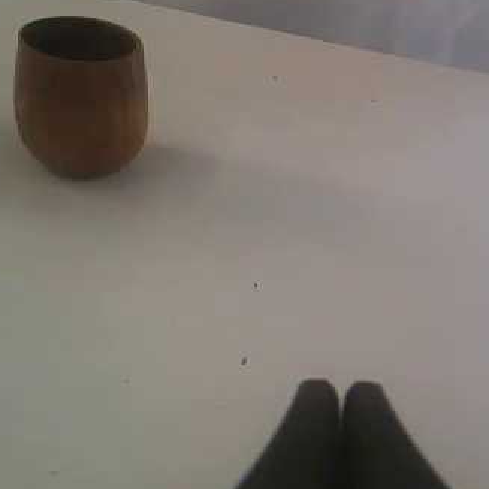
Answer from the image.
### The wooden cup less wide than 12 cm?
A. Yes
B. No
A. Yes

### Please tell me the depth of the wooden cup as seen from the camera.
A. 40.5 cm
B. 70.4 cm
A. 40.5 cm

